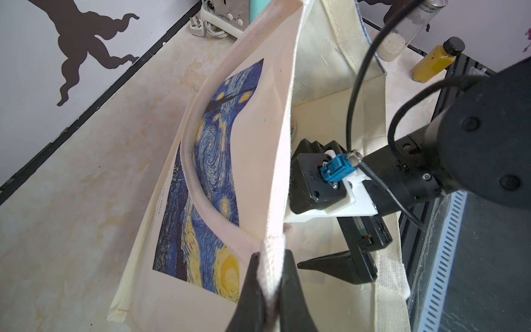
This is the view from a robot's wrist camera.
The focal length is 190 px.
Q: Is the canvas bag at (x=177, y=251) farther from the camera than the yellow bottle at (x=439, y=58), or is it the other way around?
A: The yellow bottle
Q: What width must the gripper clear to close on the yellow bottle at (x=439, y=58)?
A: Around 0.055 m
